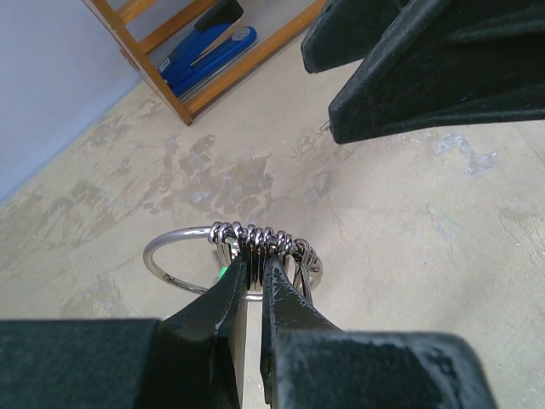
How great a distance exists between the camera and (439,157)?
0.34 metres

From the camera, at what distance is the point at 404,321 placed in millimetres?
291

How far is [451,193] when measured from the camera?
1.072ft

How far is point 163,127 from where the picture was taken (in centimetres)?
46.1

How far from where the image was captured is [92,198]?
440 millimetres

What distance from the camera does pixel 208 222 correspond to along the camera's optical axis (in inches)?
14.97

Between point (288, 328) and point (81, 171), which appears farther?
point (81, 171)

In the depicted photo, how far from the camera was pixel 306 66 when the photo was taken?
12.9cm

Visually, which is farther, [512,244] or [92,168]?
[92,168]

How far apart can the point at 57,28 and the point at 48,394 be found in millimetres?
551

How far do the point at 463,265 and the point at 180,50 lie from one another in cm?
42.4

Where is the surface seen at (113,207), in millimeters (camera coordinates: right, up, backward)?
(-210, 0, -424)

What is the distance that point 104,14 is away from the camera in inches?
11.67

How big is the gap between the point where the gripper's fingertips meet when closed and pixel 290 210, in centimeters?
21.6

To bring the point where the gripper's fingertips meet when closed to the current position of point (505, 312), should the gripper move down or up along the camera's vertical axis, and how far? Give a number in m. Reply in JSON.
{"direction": "down", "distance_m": 0.063}

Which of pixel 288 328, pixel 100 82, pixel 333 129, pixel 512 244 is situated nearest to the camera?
pixel 288 328

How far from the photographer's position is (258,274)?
0.13 meters

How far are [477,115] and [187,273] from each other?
32.5 centimetres

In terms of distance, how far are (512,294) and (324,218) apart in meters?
0.18

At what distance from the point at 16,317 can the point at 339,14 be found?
0.47 meters

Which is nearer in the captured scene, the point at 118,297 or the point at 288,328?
the point at 288,328

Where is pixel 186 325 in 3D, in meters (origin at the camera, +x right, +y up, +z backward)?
(-0.020, -0.027, -0.074)

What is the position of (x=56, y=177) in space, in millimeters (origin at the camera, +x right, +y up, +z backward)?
(-318, 43, -473)

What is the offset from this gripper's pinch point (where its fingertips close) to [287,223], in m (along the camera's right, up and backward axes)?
(0.020, 0.007, -0.208)

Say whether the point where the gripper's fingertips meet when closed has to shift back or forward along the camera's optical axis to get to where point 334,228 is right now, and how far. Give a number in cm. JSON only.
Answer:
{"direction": "forward", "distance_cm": 19.3}

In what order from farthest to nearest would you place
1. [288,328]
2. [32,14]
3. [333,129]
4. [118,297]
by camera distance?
[32,14] > [118,297] > [333,129] > [288,328]

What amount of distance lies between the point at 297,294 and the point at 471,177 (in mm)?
302
